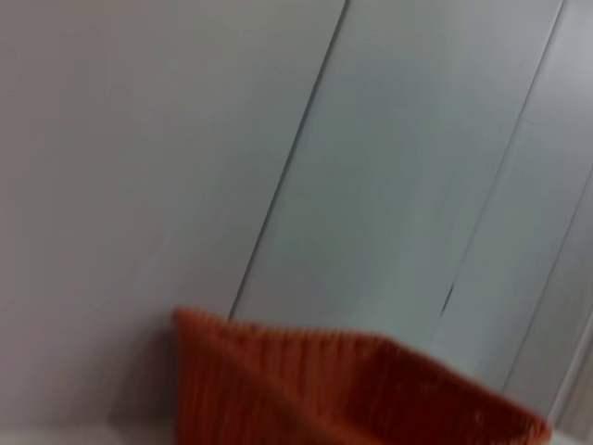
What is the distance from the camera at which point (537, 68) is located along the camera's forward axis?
734 millimetres

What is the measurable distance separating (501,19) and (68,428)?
593mm

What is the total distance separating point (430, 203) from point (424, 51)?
171 mm

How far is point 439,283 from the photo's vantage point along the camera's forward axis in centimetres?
70.9

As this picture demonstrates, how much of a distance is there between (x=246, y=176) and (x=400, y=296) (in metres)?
0.29

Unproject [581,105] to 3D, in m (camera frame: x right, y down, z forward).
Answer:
(0.443, -0.183, 0.869)

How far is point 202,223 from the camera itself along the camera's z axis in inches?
16.88

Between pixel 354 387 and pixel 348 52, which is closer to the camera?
pixel 348 52

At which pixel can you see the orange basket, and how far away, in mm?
(352, 390), 571 mm

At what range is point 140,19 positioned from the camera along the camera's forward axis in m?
0.35

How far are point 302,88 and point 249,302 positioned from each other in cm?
18.5

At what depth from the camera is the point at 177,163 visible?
40.0cm

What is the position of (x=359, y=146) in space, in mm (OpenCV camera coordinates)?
(65, -74, 530)

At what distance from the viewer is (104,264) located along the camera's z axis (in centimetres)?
38.3

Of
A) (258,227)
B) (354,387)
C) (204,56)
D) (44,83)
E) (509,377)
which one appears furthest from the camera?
(509,377)

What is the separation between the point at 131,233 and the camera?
0.39m

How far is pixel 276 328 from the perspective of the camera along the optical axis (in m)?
0.49

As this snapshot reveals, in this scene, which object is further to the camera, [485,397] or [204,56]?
[485,397]
